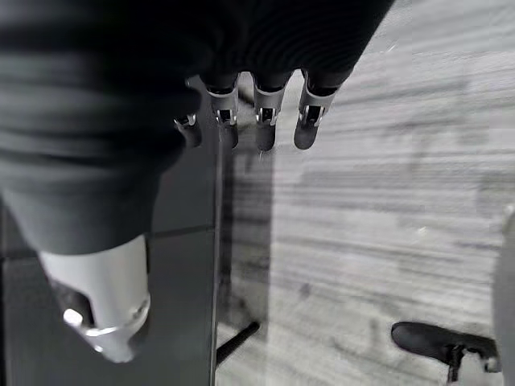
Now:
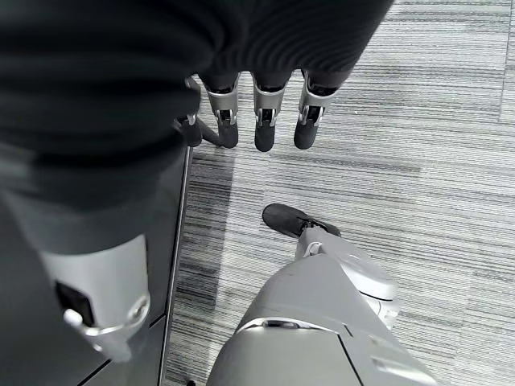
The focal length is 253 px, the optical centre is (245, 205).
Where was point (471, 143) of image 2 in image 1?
out of view
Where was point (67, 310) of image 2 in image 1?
on the gripper
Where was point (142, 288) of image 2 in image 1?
on the gripper
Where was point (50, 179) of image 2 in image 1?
on the gripper
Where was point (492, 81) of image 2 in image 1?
out of view
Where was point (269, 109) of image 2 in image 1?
on the gripper
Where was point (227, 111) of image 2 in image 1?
on the gripper
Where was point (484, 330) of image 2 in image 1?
out of view
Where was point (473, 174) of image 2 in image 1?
out of view
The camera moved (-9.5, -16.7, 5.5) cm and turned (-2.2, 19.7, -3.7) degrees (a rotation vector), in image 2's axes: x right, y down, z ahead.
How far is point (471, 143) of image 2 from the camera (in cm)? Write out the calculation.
In image 1: out of view, so can't triangulate
Depth by eye ≈ 52.0 cm
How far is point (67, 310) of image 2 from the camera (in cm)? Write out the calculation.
In image 1: it moves with the camera, so can't triangulate
Depth by eye ≈ 7.2 cm
